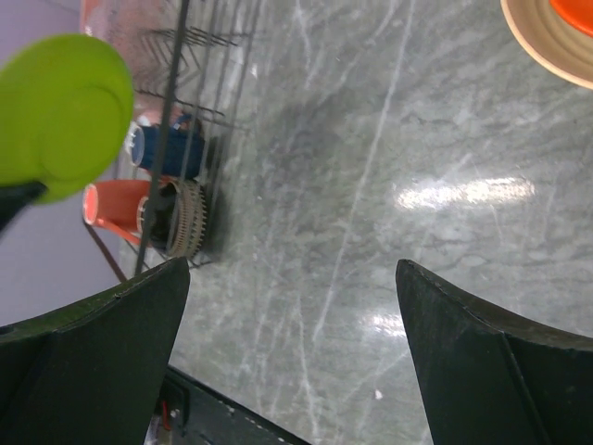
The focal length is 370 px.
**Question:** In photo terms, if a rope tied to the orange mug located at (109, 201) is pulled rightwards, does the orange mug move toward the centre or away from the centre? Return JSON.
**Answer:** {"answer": "toward the centre"}

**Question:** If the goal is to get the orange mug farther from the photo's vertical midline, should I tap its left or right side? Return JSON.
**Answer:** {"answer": "right"}

